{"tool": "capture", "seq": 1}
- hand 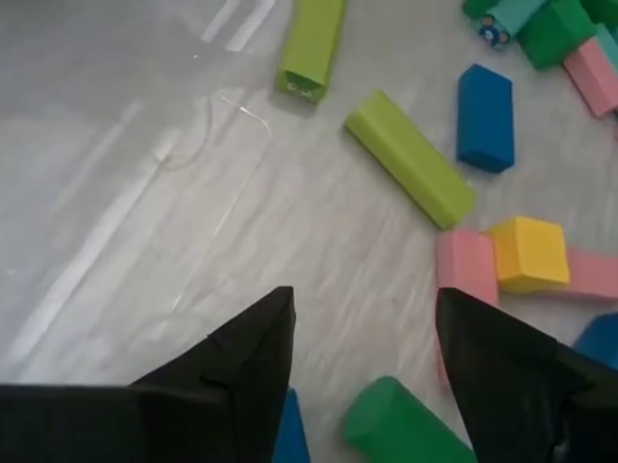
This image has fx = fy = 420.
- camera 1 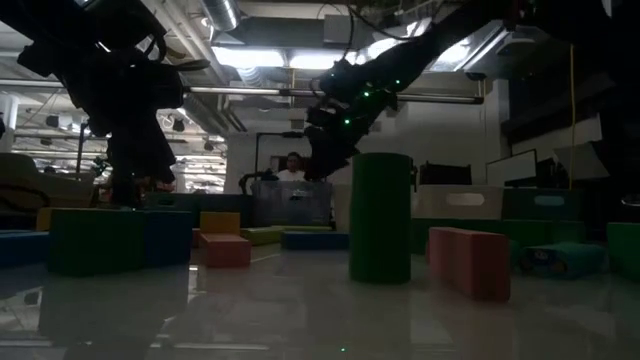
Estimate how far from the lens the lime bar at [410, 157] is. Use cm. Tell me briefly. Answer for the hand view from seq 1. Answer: I'd estimate 20.6 centimeters.
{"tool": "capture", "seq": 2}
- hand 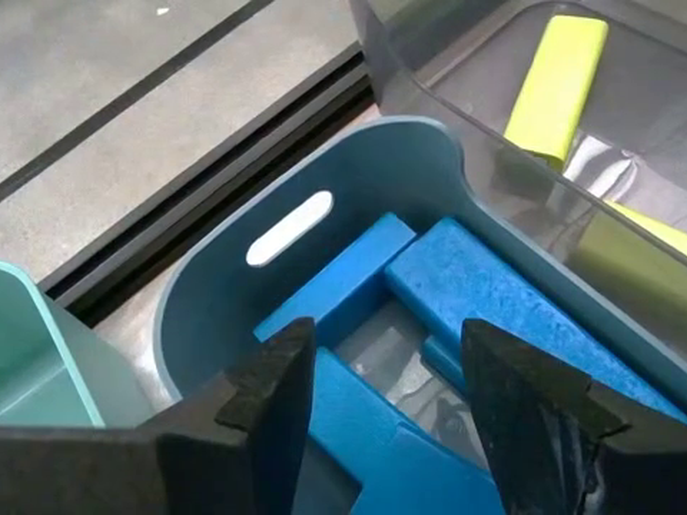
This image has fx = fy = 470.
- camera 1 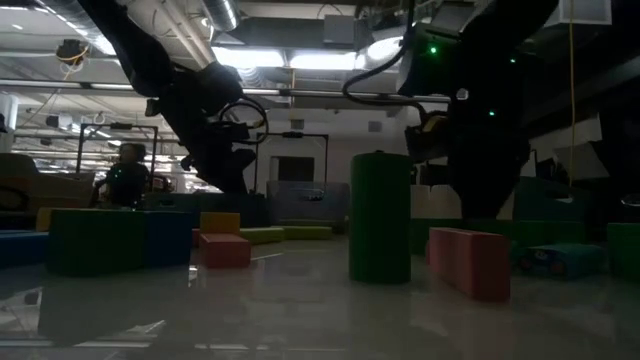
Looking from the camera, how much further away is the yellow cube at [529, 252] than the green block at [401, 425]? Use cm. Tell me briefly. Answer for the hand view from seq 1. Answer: Depth difference is 3.5 centimeters.
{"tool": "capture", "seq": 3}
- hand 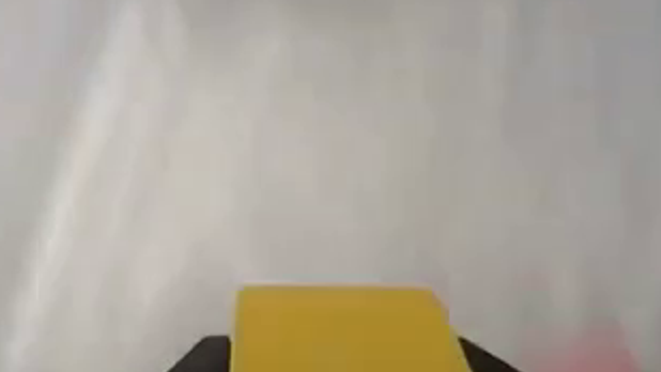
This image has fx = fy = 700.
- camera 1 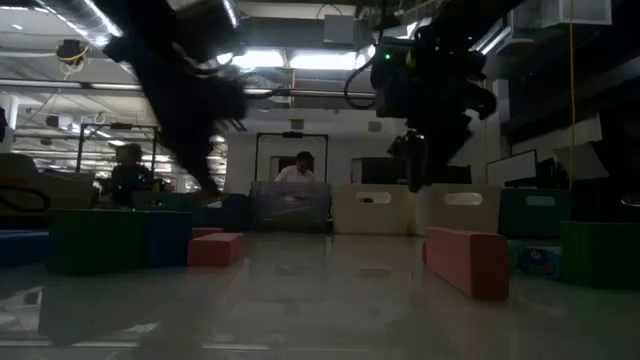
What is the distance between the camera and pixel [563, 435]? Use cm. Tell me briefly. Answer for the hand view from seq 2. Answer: 6.4 centimeters, roughly.
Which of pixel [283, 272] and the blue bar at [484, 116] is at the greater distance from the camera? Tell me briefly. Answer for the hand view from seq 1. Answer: The farther one is the blue bar at [484, 116].
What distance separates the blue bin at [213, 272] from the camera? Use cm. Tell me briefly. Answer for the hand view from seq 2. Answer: Roughly 14.1 centimeters from the viewpoint.
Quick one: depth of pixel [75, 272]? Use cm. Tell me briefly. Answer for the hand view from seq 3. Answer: Roughly 14.9 centimeters.
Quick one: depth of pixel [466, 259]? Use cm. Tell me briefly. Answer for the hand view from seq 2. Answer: Close to 14.4 centimeters.
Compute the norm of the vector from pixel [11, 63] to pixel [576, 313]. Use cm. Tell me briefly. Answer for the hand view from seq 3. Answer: Around 14.4 centimeters.
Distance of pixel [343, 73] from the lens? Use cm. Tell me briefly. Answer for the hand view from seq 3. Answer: Approximately 17.1 centimeters.
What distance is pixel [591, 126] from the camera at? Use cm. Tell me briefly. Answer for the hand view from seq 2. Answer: I'd say 19.9 centimeters.
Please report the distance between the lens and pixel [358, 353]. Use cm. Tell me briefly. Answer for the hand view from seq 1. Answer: Estimated at 18.1 centimeters.
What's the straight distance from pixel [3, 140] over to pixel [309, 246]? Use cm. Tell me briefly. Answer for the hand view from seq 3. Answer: 7.4 centimeters or so.
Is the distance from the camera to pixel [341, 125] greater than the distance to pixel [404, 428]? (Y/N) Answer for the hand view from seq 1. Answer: Y.
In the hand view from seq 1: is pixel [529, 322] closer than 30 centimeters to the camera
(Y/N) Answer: Y.
